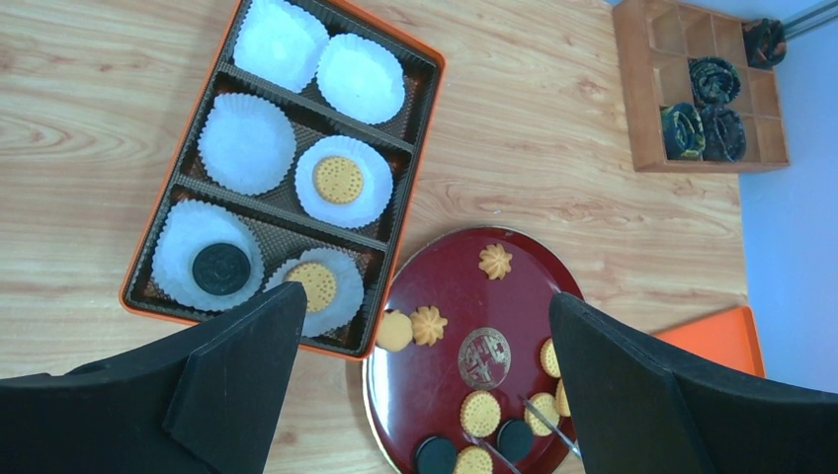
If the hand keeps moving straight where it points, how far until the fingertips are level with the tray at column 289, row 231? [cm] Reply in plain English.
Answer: To be level with the tray at column 289, row 231, the gripper must still advance 18.1 cm.
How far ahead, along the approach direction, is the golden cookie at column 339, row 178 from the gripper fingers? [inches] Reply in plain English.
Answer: The golden cookie at column 339, row 178 lies ahead of the gripper tips, along the gripper axis, by 9.3 in.
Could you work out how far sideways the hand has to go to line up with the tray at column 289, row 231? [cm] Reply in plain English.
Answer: Taken left-right from the claw, the tray at column 289, row 231 is located 13.2 cm left.
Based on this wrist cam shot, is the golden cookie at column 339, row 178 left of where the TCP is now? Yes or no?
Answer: Yes.
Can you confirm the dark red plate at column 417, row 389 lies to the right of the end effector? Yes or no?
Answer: No.
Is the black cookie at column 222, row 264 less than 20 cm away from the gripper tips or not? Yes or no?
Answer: No.
